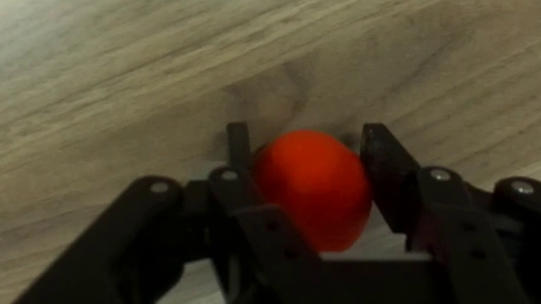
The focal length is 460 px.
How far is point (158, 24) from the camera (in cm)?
17.2
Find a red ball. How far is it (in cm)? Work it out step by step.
Pixel: (309, 170)
Edge pixels: (275, 139), (362, 231)
Size in the image = √((362 − 275)² + (231 − 139)²) = 127 px
Physical size ≈ 4.1 cm
Distance from the camera = focal length × physical size ÷ size in the image = 460 × 4.1 ÷ 127 = 14.9 cm
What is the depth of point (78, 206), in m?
0.18
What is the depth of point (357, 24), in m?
0.18
